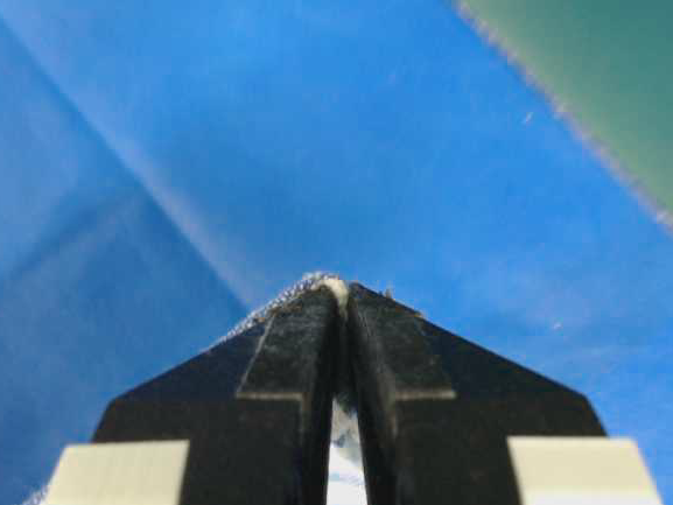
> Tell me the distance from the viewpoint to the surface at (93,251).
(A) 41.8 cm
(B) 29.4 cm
B
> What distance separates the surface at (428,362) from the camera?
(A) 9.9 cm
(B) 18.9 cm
A
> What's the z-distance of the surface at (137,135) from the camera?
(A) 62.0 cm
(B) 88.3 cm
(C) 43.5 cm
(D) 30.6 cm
D
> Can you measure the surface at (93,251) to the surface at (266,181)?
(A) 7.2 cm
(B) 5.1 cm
A
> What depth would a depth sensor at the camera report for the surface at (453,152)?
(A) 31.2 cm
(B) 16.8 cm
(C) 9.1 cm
A
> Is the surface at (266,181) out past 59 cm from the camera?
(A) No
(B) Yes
A
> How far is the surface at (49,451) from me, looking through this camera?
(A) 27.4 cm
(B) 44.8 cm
A
